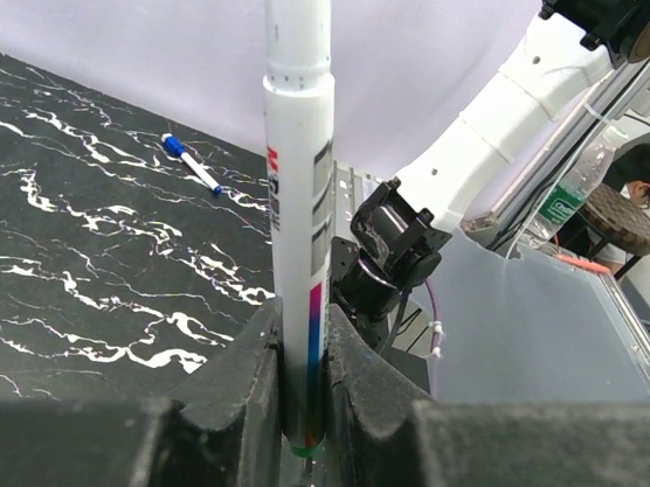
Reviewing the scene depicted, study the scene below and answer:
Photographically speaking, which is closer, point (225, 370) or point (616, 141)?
point (225, 370)

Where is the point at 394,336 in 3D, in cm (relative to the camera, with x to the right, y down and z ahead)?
(7.3, 9.9, 53.8)

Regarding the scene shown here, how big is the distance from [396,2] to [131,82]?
377mm

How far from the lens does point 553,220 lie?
33.23 inches

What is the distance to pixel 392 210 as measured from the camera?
0.475m

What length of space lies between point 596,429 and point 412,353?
21.04 inches

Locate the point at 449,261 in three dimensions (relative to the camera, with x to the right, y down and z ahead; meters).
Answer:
(0.179, 0.025, 0.734)

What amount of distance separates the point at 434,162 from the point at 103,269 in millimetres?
314

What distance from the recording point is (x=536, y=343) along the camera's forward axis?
676 mm

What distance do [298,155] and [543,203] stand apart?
2.548 feet

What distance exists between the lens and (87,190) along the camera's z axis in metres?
0.517

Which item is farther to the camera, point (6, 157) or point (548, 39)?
point (6, 157)

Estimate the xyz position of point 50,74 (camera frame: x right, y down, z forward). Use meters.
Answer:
(-0.356, -0.220, 0.644)

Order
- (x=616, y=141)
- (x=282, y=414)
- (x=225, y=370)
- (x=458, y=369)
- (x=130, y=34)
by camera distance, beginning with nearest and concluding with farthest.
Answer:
1. (x=225, y=370)
2. (x=282, y=414)
3. (x=458, y=369)
4. (x=130, y=34)
5. (x=616, y=141)

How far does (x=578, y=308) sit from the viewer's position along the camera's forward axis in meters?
0.801

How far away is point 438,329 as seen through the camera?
593mm

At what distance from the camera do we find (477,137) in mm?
439

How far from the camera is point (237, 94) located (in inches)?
28.35

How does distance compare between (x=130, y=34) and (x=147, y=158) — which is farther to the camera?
(x=130, y=34)

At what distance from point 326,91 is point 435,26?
26.31 inches

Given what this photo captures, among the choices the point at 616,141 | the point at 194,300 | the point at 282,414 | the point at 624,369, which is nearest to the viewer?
the point at 282,414

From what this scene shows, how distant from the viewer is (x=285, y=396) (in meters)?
0.109

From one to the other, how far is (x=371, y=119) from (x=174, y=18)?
11.93 inches
